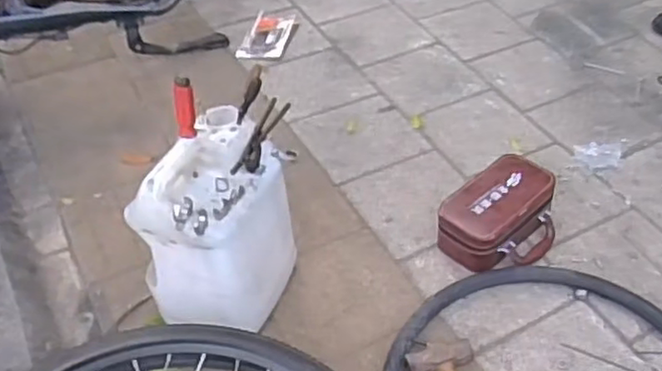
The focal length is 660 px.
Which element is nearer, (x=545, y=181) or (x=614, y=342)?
(x=614, y=342)

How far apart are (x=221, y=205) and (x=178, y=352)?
0.699 ft

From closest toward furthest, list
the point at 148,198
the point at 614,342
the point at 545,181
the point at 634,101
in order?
the point at 148,198 → the point at 614,342 → the point at 545,181 → the point at 634,101

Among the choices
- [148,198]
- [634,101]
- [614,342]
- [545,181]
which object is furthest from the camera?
[634,101]

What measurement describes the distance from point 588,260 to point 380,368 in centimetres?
44.8

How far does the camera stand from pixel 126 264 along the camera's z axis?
4.315 ft

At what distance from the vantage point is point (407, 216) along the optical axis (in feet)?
4.29

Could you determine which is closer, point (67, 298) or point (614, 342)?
point (614, 342)

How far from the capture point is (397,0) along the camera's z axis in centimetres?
191.5

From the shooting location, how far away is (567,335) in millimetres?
1059

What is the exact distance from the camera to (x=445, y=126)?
4.860 ft

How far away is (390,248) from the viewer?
4.065 feet

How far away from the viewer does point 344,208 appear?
133.0 cm

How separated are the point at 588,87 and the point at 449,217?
1.891 ft

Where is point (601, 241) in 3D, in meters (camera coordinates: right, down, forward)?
(0.528, 0.107, 1.217)

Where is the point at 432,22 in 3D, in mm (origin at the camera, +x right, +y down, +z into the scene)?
(281, -435, 1807)

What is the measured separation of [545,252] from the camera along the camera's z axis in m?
1.19

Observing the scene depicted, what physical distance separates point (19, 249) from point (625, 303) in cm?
110.4

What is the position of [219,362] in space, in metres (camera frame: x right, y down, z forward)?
(-0.152, 0.251, 0.954)

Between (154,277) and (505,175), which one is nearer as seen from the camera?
(154,277)

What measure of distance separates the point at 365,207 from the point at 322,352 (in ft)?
1.12

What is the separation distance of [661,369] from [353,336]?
0.52 meters

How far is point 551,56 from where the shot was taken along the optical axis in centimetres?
160.9
